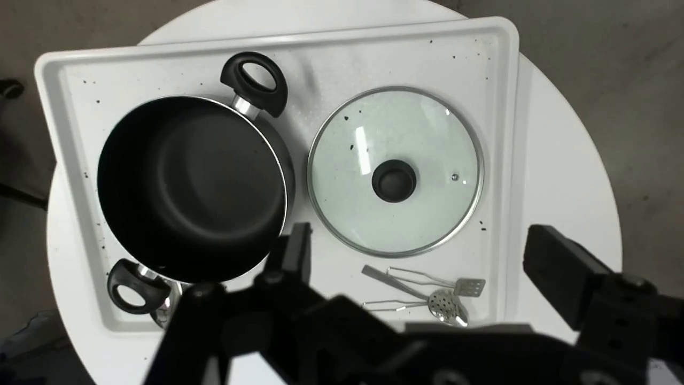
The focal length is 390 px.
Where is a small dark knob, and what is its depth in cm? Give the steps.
Location: (393, 174)
Edges: (372, 181), (416, 181)
Span in pixels = 416 - 372 = 44 px
True span ≈ 5.6 cm
Depth = focal length * true span / span in pixels = 390 * 5.6 / 44 = 49.6 cm
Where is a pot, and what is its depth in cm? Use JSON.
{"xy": [195, 171], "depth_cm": 59.1}
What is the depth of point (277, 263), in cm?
12.5
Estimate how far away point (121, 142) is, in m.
0.504
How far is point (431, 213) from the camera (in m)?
0.567
